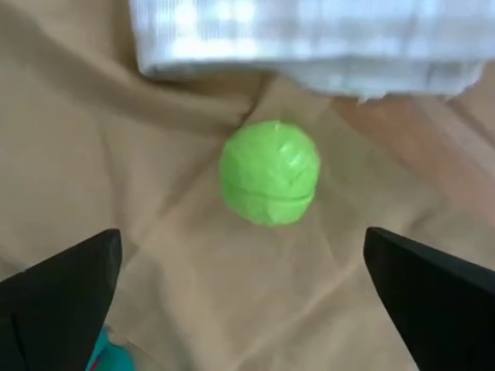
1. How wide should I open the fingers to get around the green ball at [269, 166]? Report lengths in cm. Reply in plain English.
About 4.7cm across.
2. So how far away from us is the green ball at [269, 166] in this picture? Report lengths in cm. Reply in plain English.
Maybe 15.2cm.
